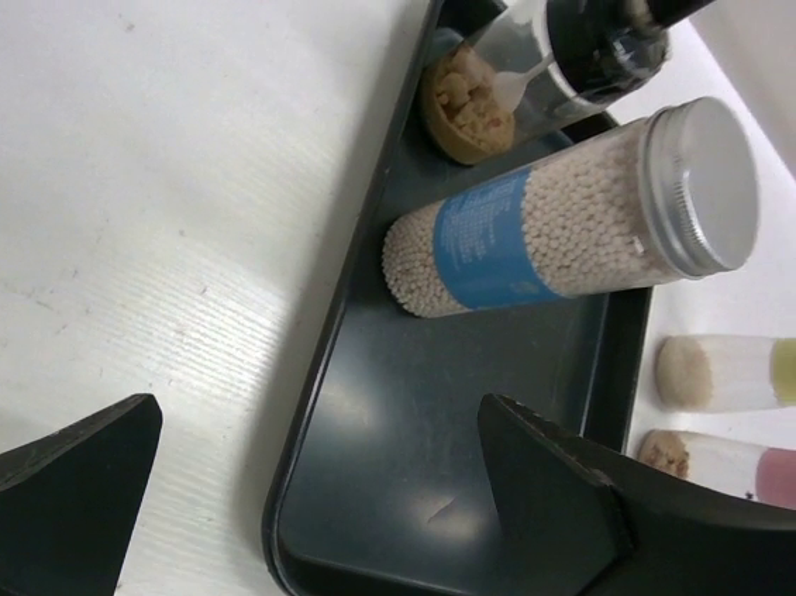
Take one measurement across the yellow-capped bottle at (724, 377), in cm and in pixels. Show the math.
Physical size ≈ 5.6 cm
Edge pixels: (724, 336), (724, 412)
Apparent size = 412 - 336 = 76 px
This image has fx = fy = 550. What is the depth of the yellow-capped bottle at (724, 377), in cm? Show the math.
Depth = focal length · physical size / apparent size = 550 · 5.6 / 76 = 40.5 cm
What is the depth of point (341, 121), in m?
0.280
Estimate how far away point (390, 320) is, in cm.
28.9
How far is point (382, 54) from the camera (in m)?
0.296
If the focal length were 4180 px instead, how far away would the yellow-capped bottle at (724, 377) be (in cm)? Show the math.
Depth = focal length · physical size / apparent size = 4180 · 5.6 / 76 = 308.0 cm
